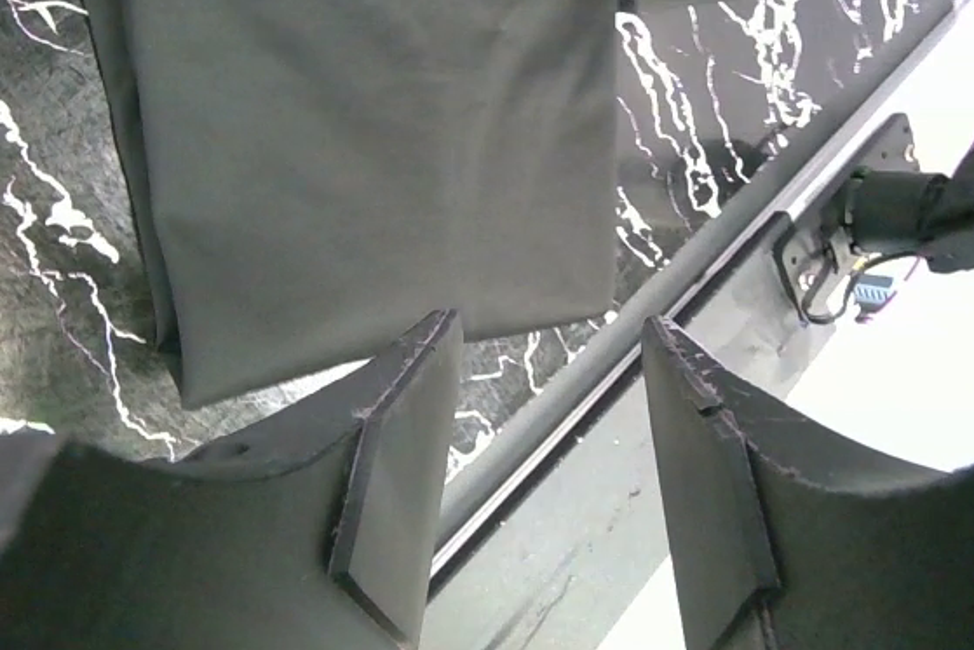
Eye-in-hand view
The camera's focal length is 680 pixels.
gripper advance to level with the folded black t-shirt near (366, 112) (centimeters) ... 15.0
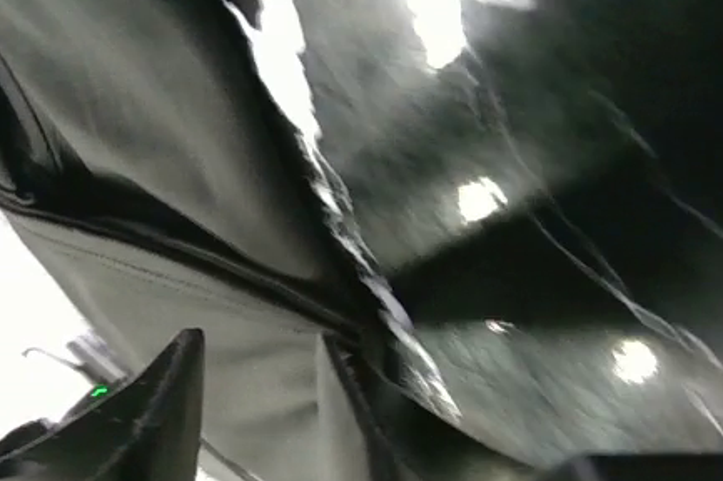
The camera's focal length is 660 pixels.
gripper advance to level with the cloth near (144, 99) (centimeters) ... 2.5
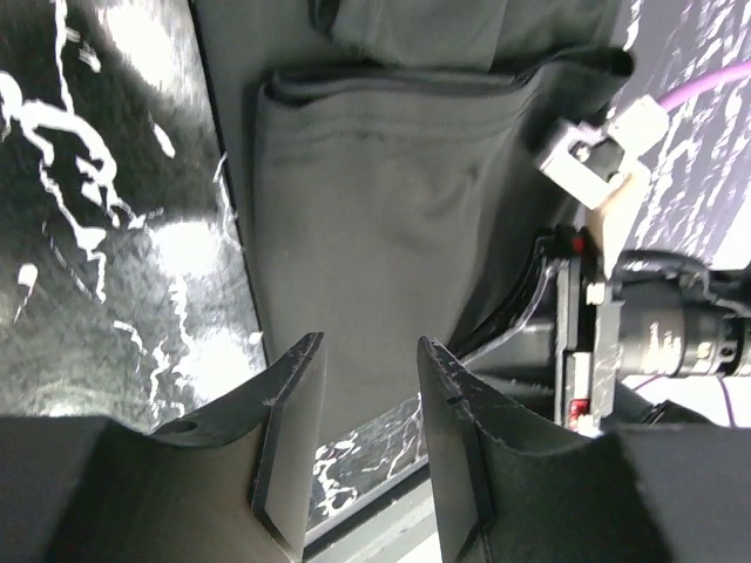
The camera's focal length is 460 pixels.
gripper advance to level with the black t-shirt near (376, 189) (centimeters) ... 8.3
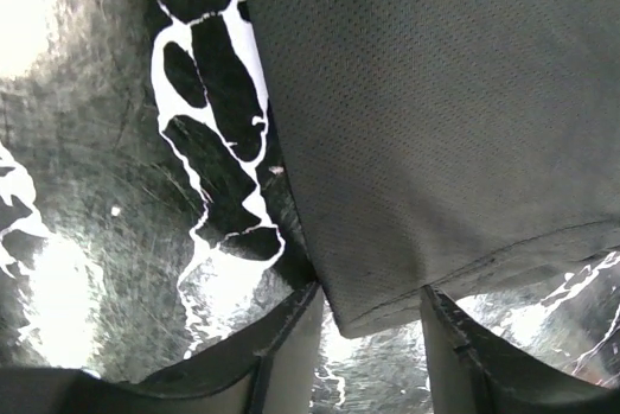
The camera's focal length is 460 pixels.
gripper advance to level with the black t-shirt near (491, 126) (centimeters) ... 2.6
